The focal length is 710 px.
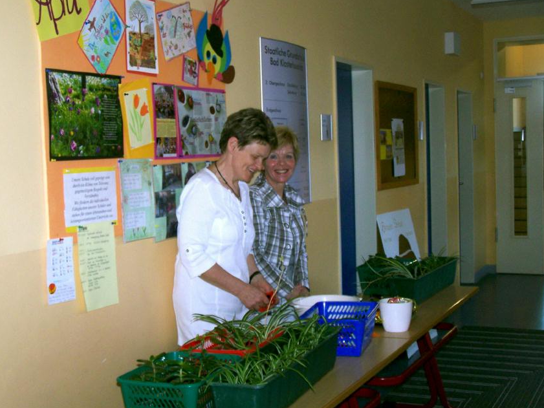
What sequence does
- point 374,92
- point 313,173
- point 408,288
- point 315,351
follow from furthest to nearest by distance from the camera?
point 374,92 → point 313,173 → point 408,288 → point 315,351

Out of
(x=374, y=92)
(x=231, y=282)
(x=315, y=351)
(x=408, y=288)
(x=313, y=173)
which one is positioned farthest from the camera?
(x=374, y=92)

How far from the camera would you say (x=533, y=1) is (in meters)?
7.81

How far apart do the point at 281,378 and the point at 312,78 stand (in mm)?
2669

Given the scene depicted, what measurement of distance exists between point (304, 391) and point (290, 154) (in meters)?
1.45

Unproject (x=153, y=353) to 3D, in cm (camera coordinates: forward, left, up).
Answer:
(297, 50, -63)

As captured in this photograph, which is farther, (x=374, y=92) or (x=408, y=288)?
(x=374, y=92)

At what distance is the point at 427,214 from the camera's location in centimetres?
691

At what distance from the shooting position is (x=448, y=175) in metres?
7.58

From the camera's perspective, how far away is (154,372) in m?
2.06

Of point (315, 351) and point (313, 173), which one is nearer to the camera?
point (315, 351)

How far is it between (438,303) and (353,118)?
220cm

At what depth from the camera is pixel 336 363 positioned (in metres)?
2.60

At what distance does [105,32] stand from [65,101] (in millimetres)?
351

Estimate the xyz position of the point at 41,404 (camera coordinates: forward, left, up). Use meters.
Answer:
(2.38, 0.77, -0.67)

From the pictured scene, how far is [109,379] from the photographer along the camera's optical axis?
2.69 metres

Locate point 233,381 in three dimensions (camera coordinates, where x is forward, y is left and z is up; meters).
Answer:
(2.01, 0.11, -0.50)

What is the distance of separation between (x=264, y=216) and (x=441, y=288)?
1.25m

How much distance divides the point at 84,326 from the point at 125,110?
0.83 meters

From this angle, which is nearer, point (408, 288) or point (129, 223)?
point (129, 223)

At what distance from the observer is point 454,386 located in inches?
192

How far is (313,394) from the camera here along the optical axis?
2.25 meters

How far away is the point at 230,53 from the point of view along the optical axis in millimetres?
3432
